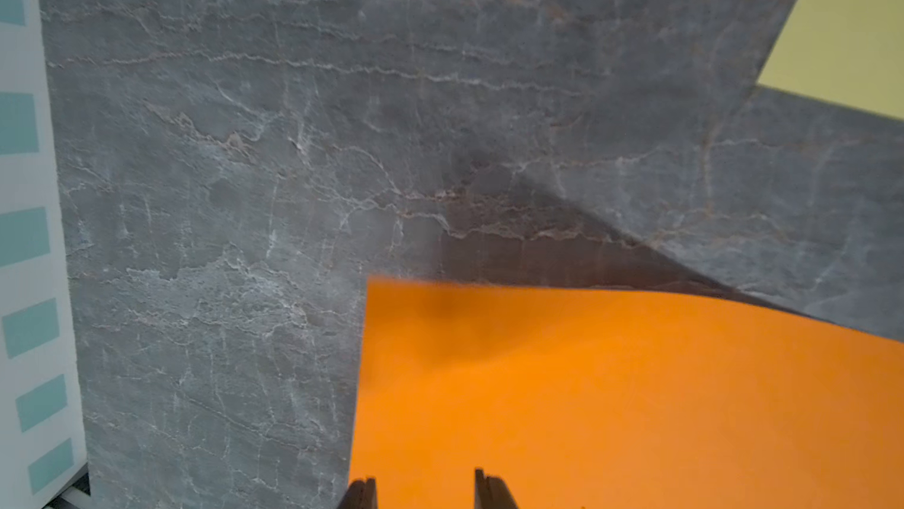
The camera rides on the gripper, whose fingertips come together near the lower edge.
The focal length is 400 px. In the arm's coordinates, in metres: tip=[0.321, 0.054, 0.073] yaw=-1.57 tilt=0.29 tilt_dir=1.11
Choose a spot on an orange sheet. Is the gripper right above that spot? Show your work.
Orange sheet: pixel (731, 454)
Where the gripper would land: (460, 364)
Error right in the image ≈ 0.093 m
Error up in the image ≈ -0.016 m
Image right, in the arm's axes = (cos(yaw), sin(yaw)) = (cos(-1.57), sin(-1.57)) = (0.001, -1.000)
Image up, in the arm's axes = (-sin(yaw), cos(yaw)) = (1.000, 0.001)
Move = error right × image right + error up × image up = 0.093 × (0.001, -1.000) + (-0.016) × (1.000, 0.001) = (-0.016, -0.093) m
New position = tip + move = (0.321, 0.054) + (-0.016, -0.093) = (0.305, -0.039) m
Length of the move = √((-0.016)² + (-0.093)²) = 0.094 m
Lined up (within 0.02 m)? 0.094 ≥ 0.02, so no
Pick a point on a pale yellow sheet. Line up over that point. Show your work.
Pale yellow sheet: pixel (877, 47)
Where the gripper would land: (460, 364)
Error right in the image ≈ 0.097 m
Error up in the image ≈ 0.098 m
Image right, in the arm's axes = (cos(yaw), sin(yaw)) = (cos(-1.57), sin(-1.57)) = (0.001, -1.000)
Image up, in the arm's axes = (-sin(yaw), cos(yaw)) = (1.000, 0.001)
Move = error right × image right + error up × image up = 0.097 × (0.001, -1.000) + 0.098 × (1.000, 0.001) = (0.098, -0.097) m
New position = tip + move = (0.321, 0.054) + (0.098, -0.097) = (0.419, -0.043) m
Length of the move = √(0.098² + (-0.097)²) = 0.138 m
Lined up already (within 0.02 m)? 0.138 ≥ 0.02, so no
